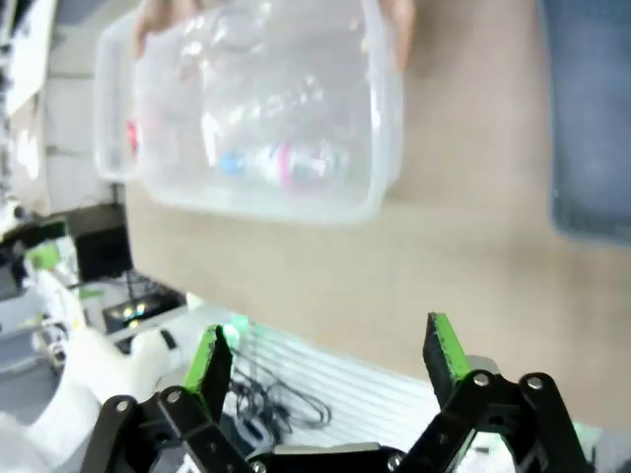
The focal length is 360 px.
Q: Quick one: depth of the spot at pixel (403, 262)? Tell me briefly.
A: Approximately 448 millimeters.
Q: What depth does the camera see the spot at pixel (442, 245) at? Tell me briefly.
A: Looks like 414 millimeters.
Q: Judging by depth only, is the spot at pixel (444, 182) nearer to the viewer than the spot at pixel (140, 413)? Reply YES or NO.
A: NO.
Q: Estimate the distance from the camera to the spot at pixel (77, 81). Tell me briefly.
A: I'd say 2205 millimeters.
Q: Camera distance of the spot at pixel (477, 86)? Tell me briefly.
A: The depth is 346 millimeters.
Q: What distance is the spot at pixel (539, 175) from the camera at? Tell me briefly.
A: 331 millimeters or so.
